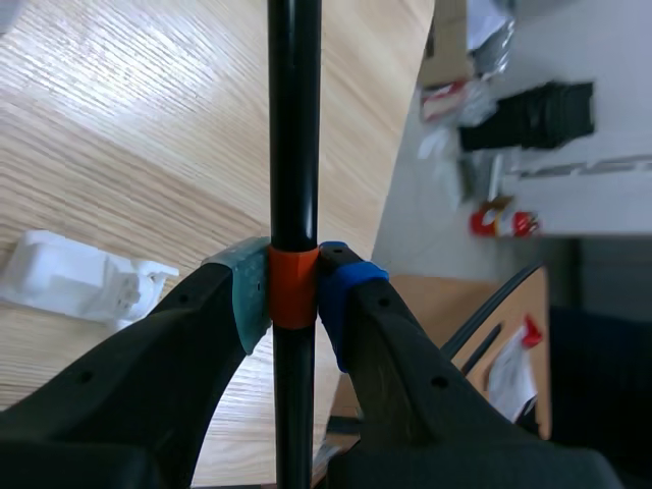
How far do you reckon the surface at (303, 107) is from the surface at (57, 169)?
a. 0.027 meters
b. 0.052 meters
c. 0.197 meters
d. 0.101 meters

c

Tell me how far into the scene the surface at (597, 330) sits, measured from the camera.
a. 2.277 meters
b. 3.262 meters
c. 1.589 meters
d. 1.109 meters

d

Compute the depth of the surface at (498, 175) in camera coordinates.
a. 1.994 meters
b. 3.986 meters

a

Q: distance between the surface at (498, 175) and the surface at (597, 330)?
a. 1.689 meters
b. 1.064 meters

b

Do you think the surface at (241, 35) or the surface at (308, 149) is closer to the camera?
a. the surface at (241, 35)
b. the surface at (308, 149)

b

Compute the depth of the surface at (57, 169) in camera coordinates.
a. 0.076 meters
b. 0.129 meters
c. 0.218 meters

c

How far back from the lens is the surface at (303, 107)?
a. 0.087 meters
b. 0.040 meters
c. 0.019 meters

a

